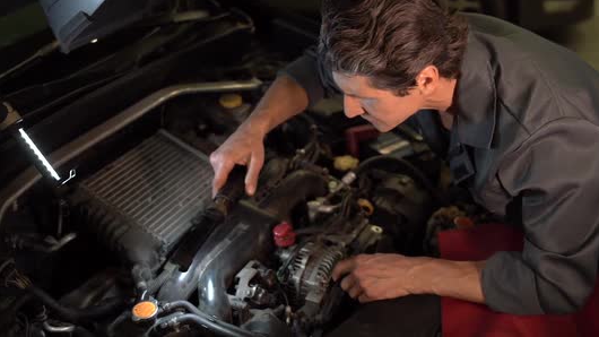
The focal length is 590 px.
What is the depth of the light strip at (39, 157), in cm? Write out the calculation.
Edge pixels: (17, 129), (58, 182)
Physical size ≈ 17.5 cm
Apparent size = √((58 − 17)² + (182 − 129)²) = 67 px
Distance = focal length × physical size / apparent size = 590 × 17.5 / 67 = 154.1 cm
